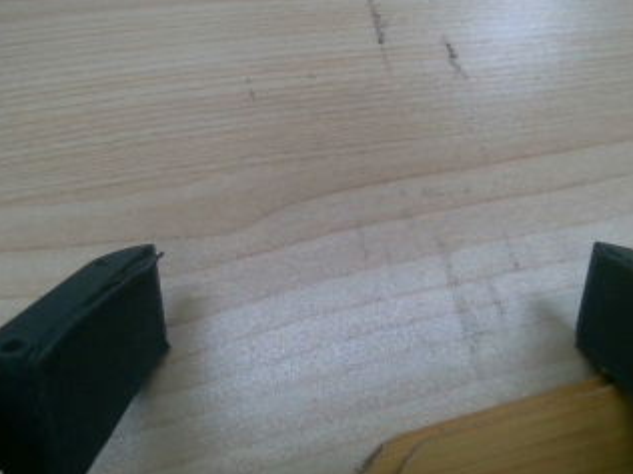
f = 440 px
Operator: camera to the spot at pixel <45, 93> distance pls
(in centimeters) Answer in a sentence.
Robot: The spot at pixel <45, 93> is at a depth of 13.5 centimeters.
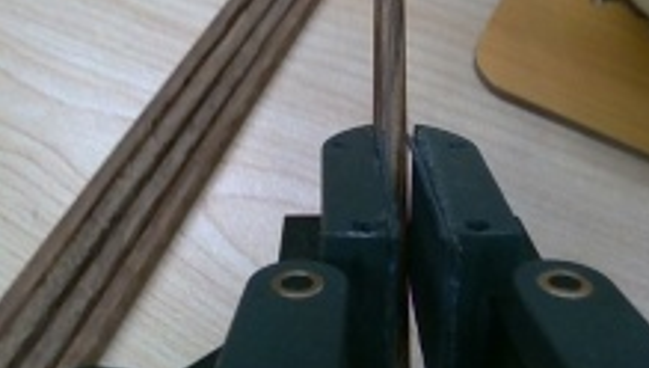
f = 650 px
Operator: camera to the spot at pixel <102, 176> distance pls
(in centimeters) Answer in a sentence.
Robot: The spot at pixel <102, 176> is at a depth of 16.9 centimeters.
